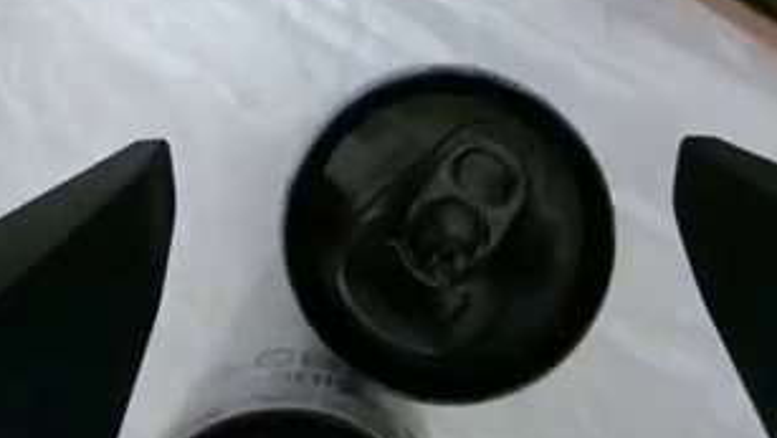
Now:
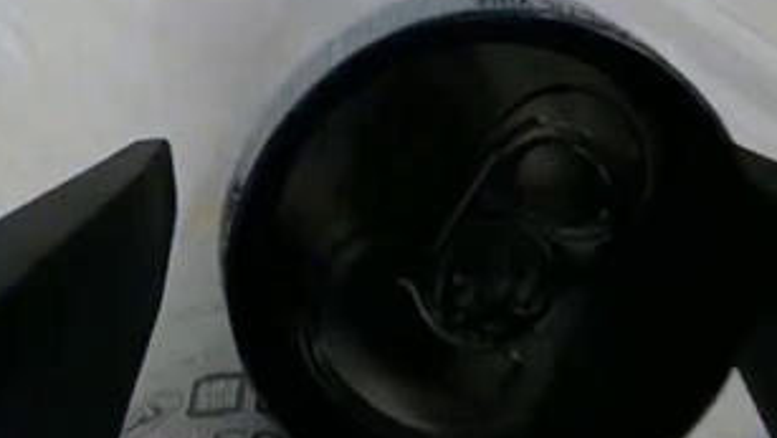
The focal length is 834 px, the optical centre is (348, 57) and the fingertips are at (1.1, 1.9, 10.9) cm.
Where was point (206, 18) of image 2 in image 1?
[265, 143]
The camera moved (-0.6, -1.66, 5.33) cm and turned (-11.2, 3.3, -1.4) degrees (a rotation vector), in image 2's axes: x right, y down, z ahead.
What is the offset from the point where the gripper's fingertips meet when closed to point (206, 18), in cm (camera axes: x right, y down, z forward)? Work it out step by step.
In image 1: (265, 143)
Lens distortion: small
With the camera's turn undone = (265, 143) rotated by (11.2, -3.3, 1.4) degrees = (216, -23)
Shift in y = -23 - 18 = -41 px
Pixels from centre = -23 - 57 = -80 px
Depth = (focal length · move down - pixels from centre · move ahead) / shift = (834 · (-1.66) - (-80) · 5.33) / (-41) = (-1384.44 - (-426.4)) / (-41) = -958.04 / (-41) = 23.4 cm
Right of the camera = (x - centre x) · depth / focal length = (206 - 348) · 23.4 / 834 = -4.0 cm
Down from the camera = (y - centre y) · depth / focal length = (18 - 57) · 23.4 / 834 = -1.1 cm
Offset = (right, down, depth) - fingertips = (-4.0, -1.1, 23.4) - (1.1, 1.9, 10.9) = (-5.1, -3.0, 12.5) cm
Is that point where the fingertips would close? no
